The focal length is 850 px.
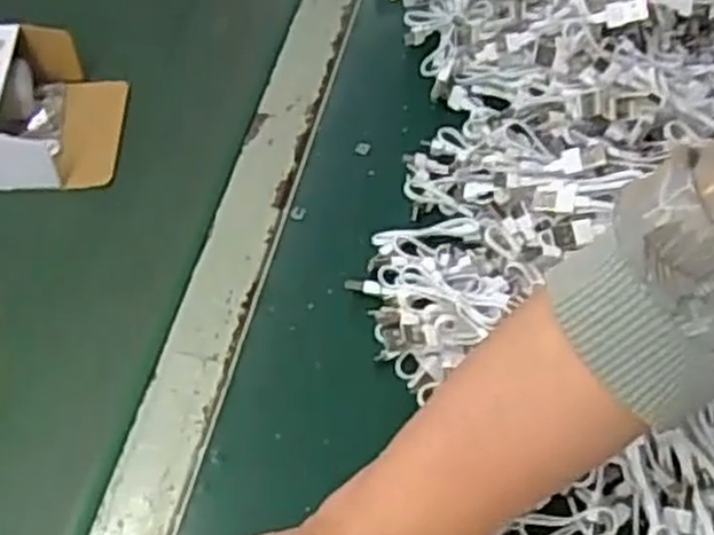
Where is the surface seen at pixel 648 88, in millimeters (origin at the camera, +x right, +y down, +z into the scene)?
(156, -97, 481)

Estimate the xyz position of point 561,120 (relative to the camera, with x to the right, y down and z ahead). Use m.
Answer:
(0.114, -0.083, 0.499)

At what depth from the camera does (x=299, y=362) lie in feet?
1.55

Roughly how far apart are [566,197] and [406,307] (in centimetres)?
10.3

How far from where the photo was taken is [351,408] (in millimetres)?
460

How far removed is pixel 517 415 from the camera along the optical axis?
326 mm

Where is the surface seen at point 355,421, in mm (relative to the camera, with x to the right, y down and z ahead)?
(-2, 82, 457)

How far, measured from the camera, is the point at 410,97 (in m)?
0.56

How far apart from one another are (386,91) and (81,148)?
20.8 cm

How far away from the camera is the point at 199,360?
0.48 metres

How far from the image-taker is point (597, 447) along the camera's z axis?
12.83 inches

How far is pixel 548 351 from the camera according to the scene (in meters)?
0.32

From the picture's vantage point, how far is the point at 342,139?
558 millimetres

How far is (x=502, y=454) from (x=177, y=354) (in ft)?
0.71

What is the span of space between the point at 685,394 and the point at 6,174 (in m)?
0.42

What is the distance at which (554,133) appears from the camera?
0.50m
